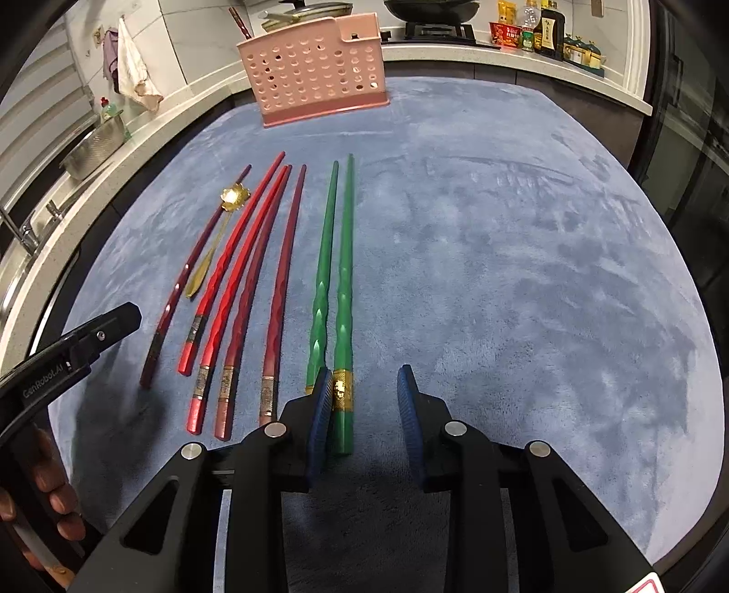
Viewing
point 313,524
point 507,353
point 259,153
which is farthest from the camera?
point 259,153

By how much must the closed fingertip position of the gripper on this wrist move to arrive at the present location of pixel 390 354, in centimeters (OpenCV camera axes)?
(1.0, -1.4, 0.5)

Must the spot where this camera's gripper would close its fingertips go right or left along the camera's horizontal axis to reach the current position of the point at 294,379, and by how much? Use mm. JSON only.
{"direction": "left", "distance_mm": 37}

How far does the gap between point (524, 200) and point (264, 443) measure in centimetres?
22.0

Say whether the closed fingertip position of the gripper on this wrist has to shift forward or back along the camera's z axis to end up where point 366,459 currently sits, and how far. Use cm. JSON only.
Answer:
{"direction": "back", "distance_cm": 2.0}

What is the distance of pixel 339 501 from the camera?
10.0 centimetres

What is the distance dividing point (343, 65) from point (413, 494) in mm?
420

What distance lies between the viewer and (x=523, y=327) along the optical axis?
13.0cm

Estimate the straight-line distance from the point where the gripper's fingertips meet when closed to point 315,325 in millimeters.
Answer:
42

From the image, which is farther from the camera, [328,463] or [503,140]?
[503,140]

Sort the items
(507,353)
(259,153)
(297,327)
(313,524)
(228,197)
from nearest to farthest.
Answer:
1. (313,524)
2. (507,353)
3. (297,327)
4. (228,197)
5. (259,153)

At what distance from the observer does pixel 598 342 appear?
0.12 meters

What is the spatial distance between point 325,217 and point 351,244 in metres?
0.04

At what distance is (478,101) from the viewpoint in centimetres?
30.8

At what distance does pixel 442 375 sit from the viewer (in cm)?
12.5

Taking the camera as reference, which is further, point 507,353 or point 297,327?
point 297,327

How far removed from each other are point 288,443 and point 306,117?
394mm

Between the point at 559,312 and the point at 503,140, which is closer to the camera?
the point at 559,312

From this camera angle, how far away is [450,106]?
11.60 inches

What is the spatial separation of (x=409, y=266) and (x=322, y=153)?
0.574 feet

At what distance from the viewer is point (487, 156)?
216 millimetres

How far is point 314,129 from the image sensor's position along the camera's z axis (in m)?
0.30

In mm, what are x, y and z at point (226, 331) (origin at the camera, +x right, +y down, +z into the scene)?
(-85, 15, 156)

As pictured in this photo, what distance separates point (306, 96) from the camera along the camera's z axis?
0.30m

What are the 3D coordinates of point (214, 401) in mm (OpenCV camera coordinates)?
(-83, 52, 133)

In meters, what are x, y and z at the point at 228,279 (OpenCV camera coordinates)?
(-0.093, -0.018, 0.174)

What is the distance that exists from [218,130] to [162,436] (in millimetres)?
502
